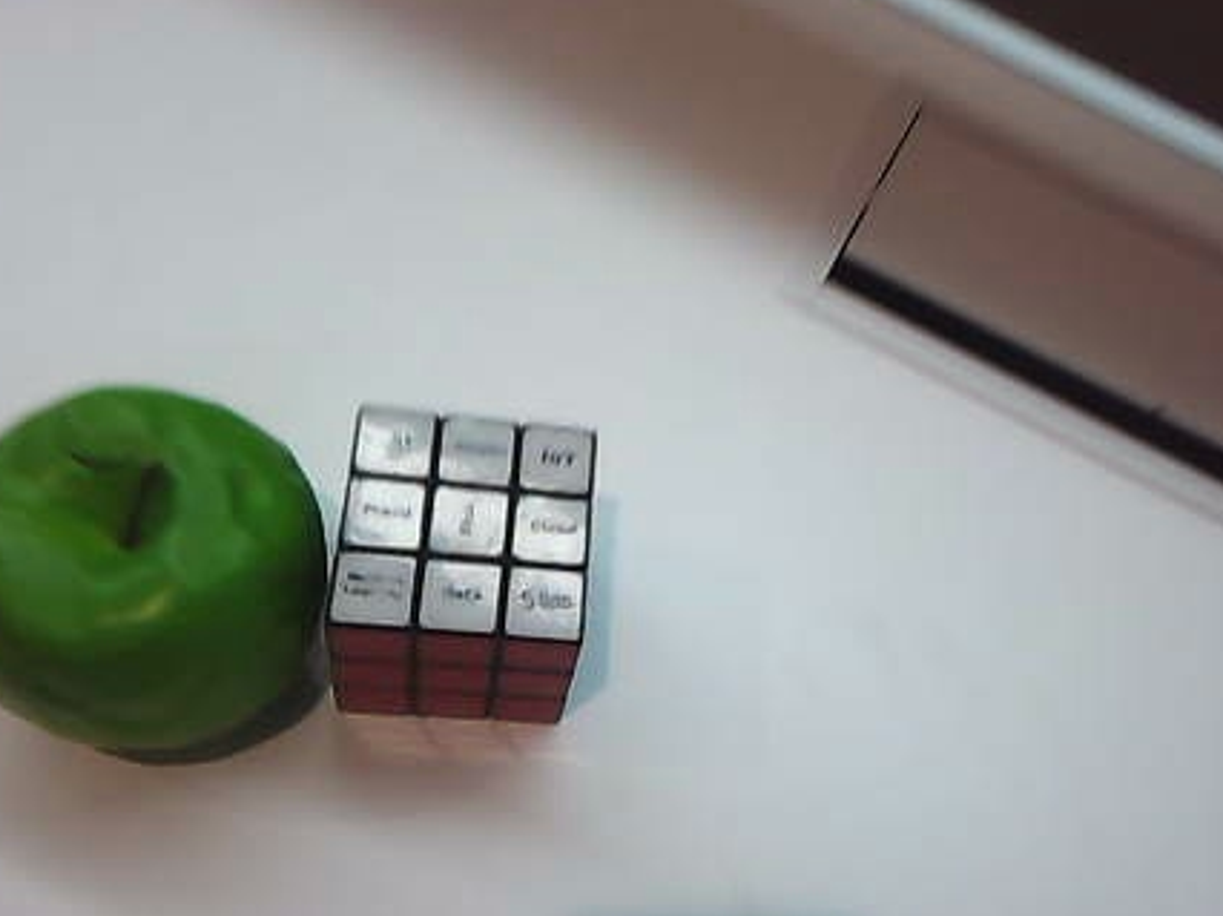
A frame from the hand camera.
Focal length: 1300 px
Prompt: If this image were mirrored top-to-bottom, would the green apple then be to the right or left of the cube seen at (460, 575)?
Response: left

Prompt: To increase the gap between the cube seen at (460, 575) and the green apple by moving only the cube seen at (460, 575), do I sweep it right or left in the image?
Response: right

